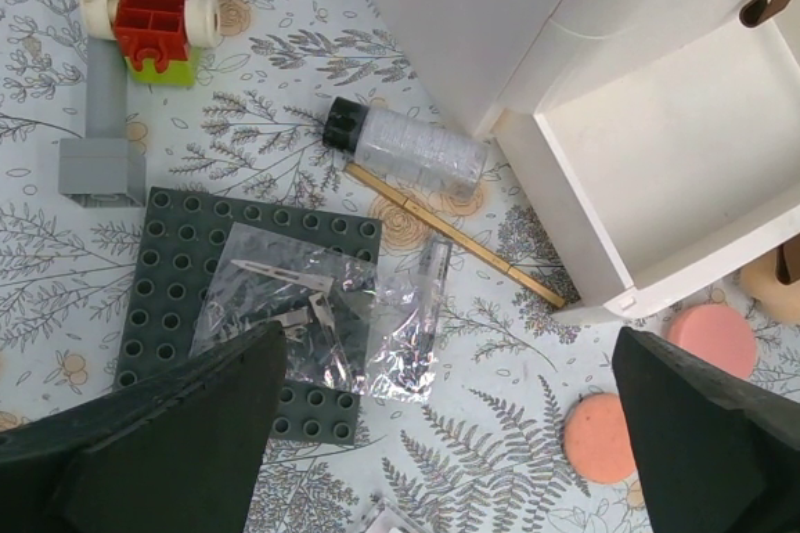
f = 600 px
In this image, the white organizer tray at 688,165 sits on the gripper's right.
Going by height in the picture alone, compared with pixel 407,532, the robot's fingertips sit higher.
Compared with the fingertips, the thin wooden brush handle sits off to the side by 59 mm left.
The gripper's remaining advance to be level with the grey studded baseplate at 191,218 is 145 mm.
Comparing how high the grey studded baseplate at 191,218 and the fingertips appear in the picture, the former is higher.
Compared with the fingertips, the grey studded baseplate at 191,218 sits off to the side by 141 mm left.
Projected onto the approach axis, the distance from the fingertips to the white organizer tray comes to 229 mm.
